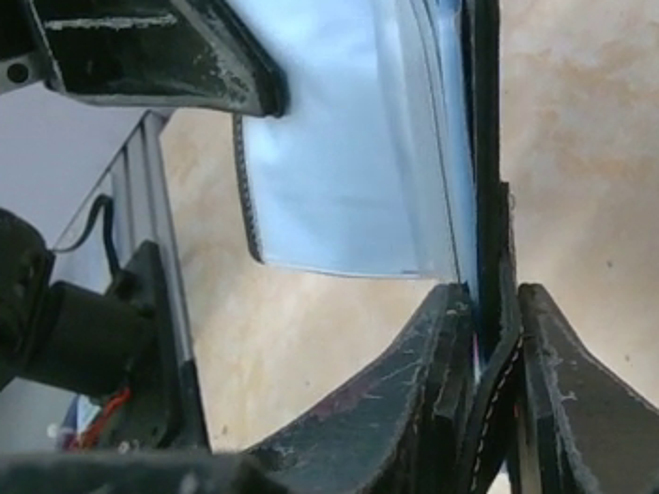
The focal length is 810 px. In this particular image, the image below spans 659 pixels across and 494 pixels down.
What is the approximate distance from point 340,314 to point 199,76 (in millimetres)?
194

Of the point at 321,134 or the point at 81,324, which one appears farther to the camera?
the point at 81,324

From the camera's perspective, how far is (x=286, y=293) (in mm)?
456

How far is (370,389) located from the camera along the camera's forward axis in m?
0.097

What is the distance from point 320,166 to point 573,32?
174 mm

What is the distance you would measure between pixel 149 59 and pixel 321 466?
7.57 inches

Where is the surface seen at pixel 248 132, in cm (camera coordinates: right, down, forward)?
(-2.1, -3.1, 22.9)

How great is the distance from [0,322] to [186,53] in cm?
30.6

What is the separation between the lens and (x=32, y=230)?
0.527 metres

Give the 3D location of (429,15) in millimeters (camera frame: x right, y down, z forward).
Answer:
(22, -50, 175)

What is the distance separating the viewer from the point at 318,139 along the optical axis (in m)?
0.216

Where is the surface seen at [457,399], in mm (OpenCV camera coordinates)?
(17, 20, 106)

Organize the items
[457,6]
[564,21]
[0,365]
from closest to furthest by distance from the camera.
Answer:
[457,6] < [564,21] < [0,365]

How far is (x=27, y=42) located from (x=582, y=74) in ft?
0.656

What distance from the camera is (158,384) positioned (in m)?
0.519

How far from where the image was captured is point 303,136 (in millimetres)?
218

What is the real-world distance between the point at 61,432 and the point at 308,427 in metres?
0.581

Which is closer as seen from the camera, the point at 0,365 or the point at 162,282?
the point at 0,365

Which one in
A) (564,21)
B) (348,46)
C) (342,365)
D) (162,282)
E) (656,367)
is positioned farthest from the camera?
(162,282)

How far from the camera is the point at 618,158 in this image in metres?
0.286

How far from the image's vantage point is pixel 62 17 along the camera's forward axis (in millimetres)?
249

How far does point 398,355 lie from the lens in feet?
0.354

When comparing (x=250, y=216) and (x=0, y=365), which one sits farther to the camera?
(x=0, y=365)
